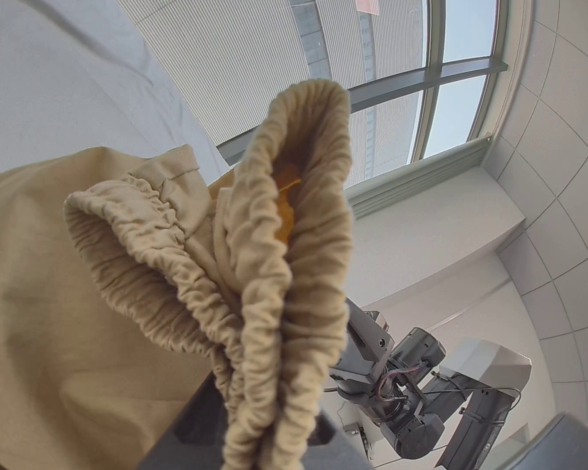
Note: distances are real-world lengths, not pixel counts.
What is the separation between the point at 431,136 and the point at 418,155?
8.84 inches

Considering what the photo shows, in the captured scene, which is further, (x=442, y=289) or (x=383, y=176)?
(x=442, y=289)

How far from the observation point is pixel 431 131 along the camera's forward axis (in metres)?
1.92

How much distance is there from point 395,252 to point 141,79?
2.14 metres

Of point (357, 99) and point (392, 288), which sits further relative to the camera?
point (392, 288)

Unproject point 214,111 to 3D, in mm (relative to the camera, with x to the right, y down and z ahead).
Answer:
(-415, -697, 1108)

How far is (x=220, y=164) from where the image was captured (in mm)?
1023

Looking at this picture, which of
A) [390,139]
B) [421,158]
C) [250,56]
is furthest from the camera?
[421,158]

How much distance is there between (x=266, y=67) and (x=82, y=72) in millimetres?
1070

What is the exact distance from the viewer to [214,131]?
1208 millimetres

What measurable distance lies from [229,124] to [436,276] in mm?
2238

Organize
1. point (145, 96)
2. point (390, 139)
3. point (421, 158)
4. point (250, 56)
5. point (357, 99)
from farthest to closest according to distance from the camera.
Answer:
point (421, 158)
point (390, 139)
point (357, 99)
point (250, 56)
point (145, 96)

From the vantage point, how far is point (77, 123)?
0.19 m

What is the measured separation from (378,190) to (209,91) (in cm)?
153.7

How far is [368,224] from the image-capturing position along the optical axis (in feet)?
7.11

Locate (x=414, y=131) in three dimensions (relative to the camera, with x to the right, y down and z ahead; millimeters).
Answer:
(1093, -902, 1844)

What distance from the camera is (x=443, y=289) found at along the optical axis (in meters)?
2.46

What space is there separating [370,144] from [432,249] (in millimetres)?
1113

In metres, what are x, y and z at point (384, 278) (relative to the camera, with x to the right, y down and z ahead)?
(0.801, 0.368, 1.945)

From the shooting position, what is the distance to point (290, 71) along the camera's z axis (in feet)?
3.68

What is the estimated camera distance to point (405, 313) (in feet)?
7.98

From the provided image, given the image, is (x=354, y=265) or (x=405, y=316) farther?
(x=405, y=316)

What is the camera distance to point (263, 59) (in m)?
1.00
